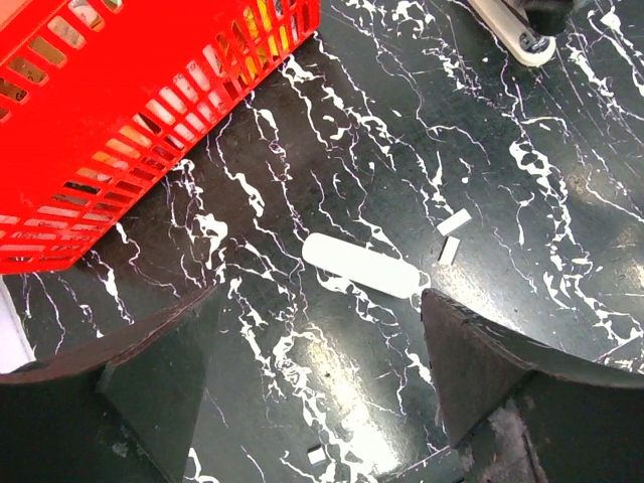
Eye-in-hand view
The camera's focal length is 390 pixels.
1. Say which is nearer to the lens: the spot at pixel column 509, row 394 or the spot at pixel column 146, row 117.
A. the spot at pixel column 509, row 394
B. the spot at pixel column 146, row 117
A
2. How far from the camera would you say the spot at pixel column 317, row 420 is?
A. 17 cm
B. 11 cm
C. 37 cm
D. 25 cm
C
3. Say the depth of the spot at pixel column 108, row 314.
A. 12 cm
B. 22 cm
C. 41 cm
C
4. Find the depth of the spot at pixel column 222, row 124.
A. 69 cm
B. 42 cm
B
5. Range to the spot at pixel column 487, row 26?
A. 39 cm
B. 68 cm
A
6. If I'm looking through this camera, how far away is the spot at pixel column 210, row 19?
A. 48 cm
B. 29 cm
B
